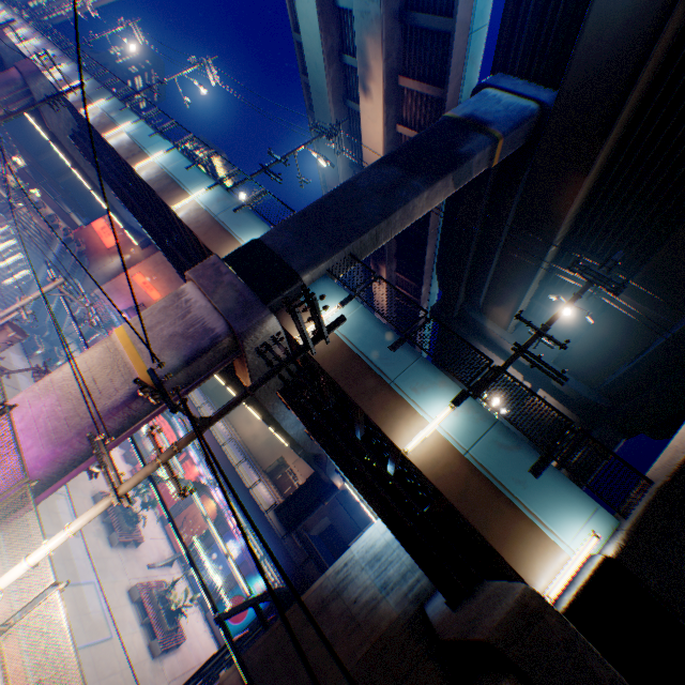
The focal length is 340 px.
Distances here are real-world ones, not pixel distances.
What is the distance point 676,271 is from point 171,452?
67.3ft

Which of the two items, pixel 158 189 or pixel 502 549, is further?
pixel 158 189

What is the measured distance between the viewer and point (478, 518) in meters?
8.29

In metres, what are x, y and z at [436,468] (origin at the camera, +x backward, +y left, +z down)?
(-8.98, -2.46, 3.30)

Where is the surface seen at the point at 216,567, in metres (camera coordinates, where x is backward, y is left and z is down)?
(-26.58, 9.76, 17.48)

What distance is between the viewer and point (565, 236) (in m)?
19.6

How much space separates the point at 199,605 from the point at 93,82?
130 feet

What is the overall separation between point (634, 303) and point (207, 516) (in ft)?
82.3

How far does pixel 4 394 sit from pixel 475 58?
2465cm

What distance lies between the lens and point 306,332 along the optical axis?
7.19 metres

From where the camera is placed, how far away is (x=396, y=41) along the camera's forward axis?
1842 cm

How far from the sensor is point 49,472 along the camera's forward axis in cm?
1010

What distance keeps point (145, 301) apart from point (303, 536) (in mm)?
35540

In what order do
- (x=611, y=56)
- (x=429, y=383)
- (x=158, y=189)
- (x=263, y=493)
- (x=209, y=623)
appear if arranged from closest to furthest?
(x=429, y=383) → (x=611, y=56) → (x=158, y=189) → (x=209, y=623) → (x=263, y=493)

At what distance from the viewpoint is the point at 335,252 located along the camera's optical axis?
12.6m

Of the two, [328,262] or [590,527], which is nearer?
[590,527]

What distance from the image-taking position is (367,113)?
21.9m

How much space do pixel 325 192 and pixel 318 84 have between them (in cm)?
1195

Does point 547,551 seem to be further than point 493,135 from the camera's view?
No

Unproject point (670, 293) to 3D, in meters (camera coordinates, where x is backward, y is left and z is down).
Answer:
(-15.76, -15.09, -2.24)

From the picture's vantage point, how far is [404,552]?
1557cm

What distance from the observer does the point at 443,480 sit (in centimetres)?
882

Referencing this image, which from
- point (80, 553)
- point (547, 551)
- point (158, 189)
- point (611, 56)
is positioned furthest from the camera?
point (80, 553)
